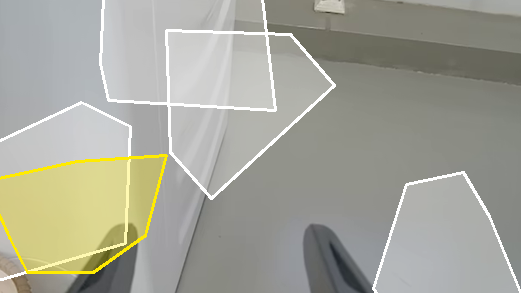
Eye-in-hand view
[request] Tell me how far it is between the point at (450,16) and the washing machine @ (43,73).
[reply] 112.7cm
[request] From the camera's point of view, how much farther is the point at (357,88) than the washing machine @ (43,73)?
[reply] 72.9cm
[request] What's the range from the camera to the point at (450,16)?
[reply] 115.5cm
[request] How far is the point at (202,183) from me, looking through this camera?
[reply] 58.2cm
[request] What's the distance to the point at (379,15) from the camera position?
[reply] 112.0cm
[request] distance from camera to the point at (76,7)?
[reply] 21.5cm
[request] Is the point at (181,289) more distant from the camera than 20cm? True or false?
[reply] true
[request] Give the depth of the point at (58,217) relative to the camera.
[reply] 31.5cm
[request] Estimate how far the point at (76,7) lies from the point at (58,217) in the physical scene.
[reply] 17.6cm
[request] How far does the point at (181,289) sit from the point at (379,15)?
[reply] 88.2cm
